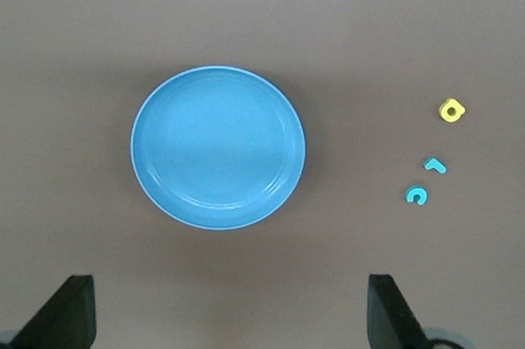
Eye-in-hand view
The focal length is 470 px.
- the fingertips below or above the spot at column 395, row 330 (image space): above
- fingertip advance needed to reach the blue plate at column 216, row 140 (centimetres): 38.6
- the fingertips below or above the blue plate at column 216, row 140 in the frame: below
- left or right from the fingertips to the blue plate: left
